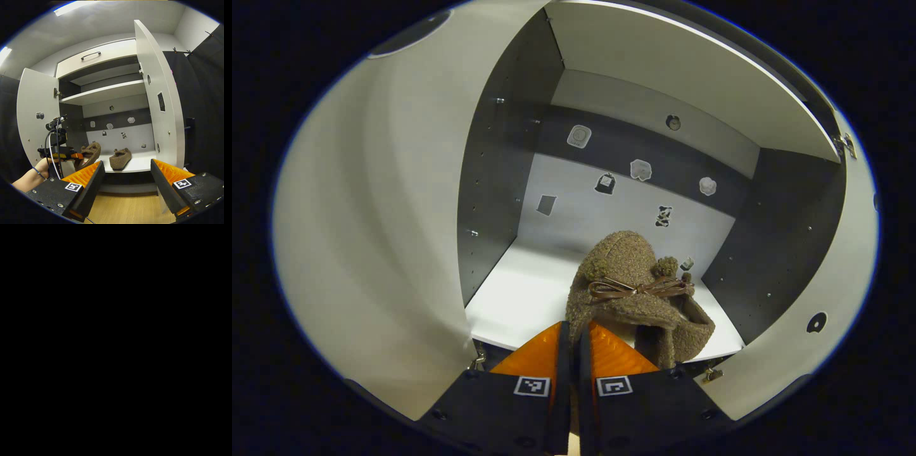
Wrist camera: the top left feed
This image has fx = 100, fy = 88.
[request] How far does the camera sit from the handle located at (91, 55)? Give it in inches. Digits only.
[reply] 21.4
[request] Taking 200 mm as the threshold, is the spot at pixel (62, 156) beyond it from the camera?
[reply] Yes.
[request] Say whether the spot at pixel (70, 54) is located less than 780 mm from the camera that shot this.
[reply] No.
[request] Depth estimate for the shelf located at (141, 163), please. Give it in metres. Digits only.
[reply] 0.474
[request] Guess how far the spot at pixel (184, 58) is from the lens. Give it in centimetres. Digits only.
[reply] 84.2
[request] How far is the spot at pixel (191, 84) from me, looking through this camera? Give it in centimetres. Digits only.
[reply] 80.6
